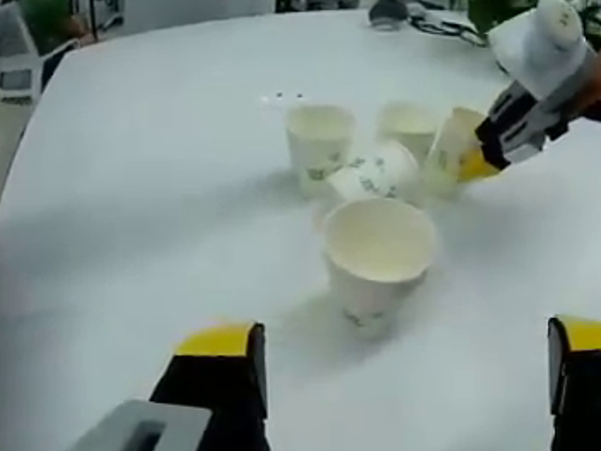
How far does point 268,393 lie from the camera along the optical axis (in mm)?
258

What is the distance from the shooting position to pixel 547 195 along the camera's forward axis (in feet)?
1.30

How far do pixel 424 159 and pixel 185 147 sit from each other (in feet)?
1.06

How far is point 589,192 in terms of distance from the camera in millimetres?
395

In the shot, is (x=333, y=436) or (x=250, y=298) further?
(x=250, y=298)

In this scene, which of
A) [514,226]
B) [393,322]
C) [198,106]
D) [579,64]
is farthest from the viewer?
[198,106]

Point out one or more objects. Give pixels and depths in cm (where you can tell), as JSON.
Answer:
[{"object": "tilted cup", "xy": [455, 140], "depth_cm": 33.9}, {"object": "round white table", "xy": [137, 190], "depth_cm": 42.4}, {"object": "chair", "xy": [11, 48]}]

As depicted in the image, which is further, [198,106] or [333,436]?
[198,106]

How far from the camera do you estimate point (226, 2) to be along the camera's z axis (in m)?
0.96

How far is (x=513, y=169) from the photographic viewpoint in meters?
0.44

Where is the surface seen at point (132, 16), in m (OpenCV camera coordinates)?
(-0.552, -0.567, 0.869)

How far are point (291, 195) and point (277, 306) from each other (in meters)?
0.15

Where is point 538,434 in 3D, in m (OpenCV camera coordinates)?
(0.164, 0.177, 0.203)

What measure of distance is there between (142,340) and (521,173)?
1.650 ft

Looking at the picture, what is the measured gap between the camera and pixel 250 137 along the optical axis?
19.69 inches

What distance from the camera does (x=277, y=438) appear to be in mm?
234

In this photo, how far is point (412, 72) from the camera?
68.7 centimetres

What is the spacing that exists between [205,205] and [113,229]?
117 mm
